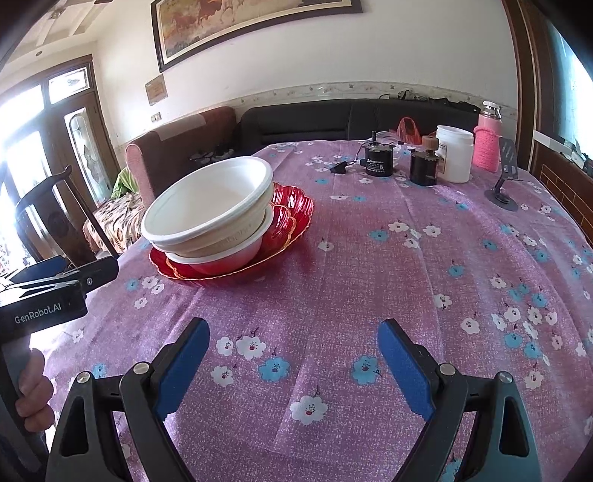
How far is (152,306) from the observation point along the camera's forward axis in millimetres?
228

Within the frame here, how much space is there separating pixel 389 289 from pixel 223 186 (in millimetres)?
232

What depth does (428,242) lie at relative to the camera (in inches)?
10.04

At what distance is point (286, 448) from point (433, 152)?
0.484 meters

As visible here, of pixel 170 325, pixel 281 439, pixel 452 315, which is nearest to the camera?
pixel 281 439

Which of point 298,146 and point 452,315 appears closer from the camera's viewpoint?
point 452,315

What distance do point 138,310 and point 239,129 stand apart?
171.9 cm

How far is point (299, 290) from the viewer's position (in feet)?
0.741

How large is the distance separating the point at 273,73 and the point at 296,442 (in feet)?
6.614

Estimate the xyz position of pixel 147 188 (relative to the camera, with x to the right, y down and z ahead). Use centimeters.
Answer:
(-88.8, -32.8, 115.7)

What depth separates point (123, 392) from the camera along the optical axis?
4.6cm

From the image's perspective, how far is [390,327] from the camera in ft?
0.300

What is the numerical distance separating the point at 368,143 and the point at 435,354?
41.3 cm

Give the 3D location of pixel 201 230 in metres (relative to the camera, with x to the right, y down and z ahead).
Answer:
(-0.075, -0.009, 0.171)

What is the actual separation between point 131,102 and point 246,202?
3038 millimetres

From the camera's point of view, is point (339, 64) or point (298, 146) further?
point (339, 64)

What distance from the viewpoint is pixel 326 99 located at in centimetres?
149.9

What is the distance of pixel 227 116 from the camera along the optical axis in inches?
64.86

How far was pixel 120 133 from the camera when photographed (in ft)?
7.132

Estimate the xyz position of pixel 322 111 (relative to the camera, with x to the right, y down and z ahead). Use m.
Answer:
(0.177, -0.878, 1.385)

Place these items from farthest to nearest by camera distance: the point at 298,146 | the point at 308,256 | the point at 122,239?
1. the point at 122,239
2. the point at 298,146
3. the point at 308,256

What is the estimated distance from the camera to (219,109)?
1.594 metres

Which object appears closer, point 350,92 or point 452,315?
point 452,315
